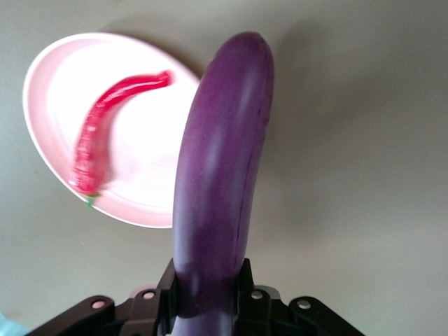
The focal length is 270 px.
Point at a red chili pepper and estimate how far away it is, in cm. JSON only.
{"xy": [91, 164], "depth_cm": 27.2}
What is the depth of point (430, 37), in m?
0.178
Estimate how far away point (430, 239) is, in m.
0.272
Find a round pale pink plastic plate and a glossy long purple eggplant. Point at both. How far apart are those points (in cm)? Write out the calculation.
Round pale pink plastic plate: at (77, 68), depth ~ 22.3 cm
Glossy long purple eggplant: at (222, 140), depth ~ 11.3 cm
Difference across the image ~ 14.2 cm
Depth difference = 22.3 - 11.3 = 11.0 cm
Total distance = sqrt(difference across the image**2 + depth difference**2) = sqrt(14.2**2 + 11.0**2) = 18.0 cm
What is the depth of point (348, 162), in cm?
24.1
